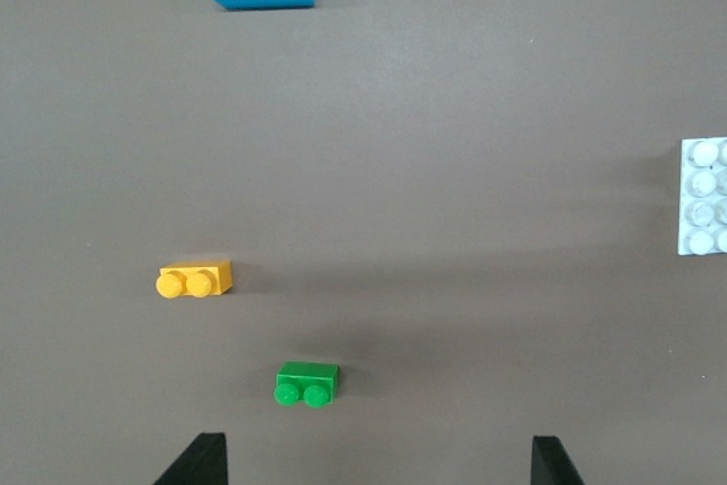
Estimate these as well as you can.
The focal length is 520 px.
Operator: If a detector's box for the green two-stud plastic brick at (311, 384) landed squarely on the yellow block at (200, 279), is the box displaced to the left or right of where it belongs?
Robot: Left.
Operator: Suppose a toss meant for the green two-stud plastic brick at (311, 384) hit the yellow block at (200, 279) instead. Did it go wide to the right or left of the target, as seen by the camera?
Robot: Left.
